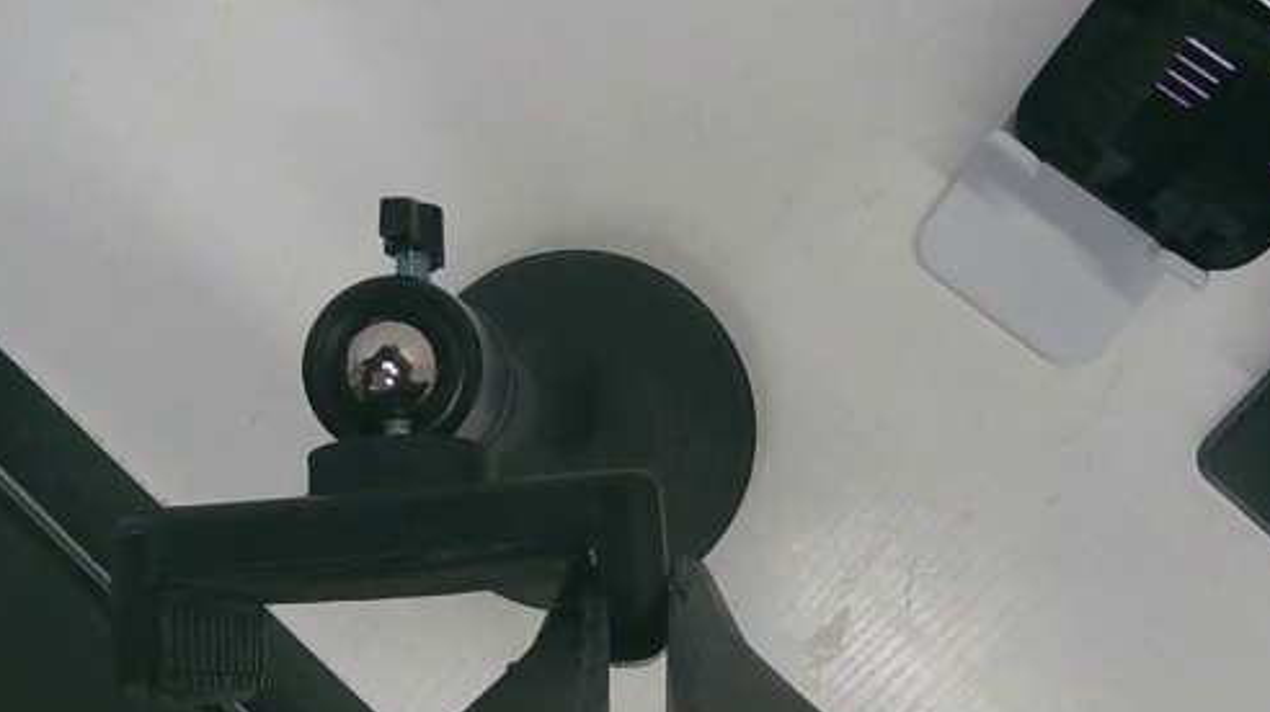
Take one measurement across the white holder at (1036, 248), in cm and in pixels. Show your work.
Real size ≈ 6.8 cm
Edge pixels: (947, 188), (1129, 320)
Apparent size = √((1129 − 947)² + (320 − 188)²) = 225 px
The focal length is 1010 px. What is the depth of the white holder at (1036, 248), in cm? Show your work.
Depth = focal length × real size / apparent size = 1010 × 6.8 / 225 = 30.5 cm
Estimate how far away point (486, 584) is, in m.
0.151
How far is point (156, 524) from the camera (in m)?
0.134
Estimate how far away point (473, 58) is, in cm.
32.7
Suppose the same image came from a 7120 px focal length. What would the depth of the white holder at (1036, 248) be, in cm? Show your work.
Depth = focal length × real size / apparent size = 7120 × 6.8 / 225 = 215.2 cm
